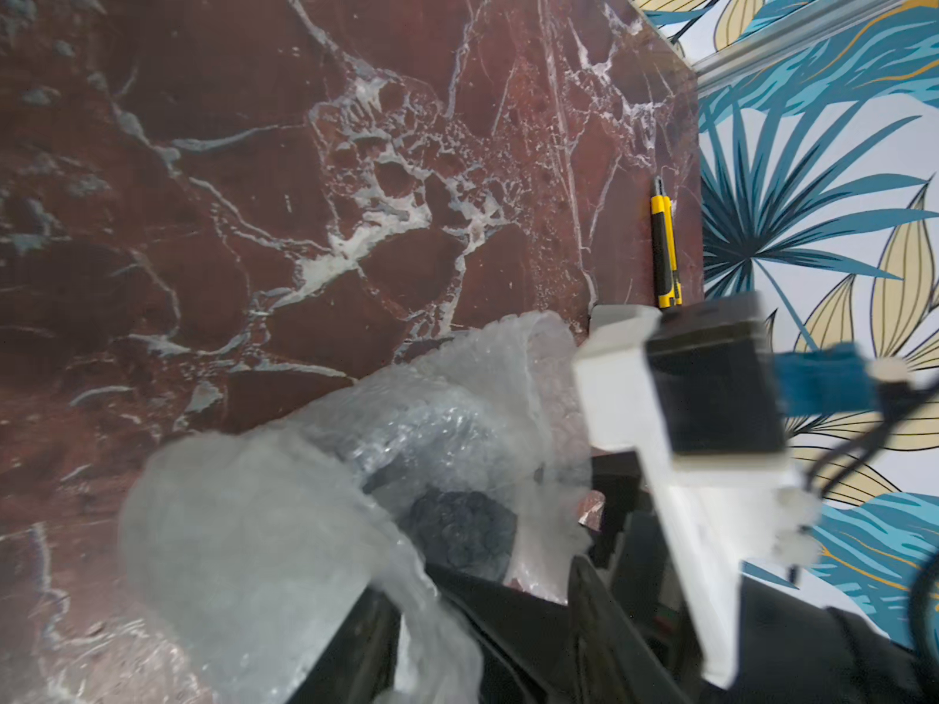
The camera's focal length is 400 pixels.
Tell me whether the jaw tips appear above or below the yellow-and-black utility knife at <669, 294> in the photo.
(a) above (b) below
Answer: b
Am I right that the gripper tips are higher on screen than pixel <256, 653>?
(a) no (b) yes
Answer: b
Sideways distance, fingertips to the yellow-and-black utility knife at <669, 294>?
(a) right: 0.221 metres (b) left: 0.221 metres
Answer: a
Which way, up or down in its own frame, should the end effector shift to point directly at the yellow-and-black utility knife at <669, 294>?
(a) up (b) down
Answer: b
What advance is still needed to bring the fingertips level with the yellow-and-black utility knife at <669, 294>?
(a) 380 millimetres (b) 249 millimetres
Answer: a
